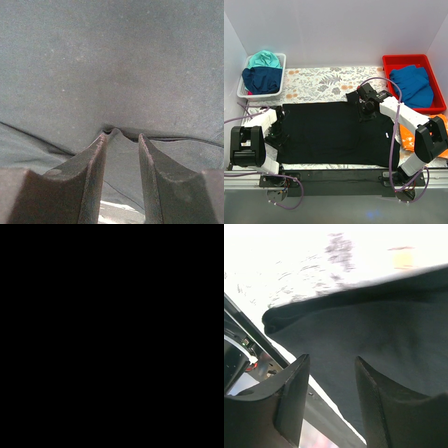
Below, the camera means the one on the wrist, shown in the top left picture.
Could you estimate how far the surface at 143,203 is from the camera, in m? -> 0.316 m
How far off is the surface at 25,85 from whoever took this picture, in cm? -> 23.6 cm
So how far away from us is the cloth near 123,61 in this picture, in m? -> 0.200 m
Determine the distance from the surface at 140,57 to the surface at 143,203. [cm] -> 25.1 cm
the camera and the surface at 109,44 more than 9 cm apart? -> Yes
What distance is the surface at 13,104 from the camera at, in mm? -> 254 mm
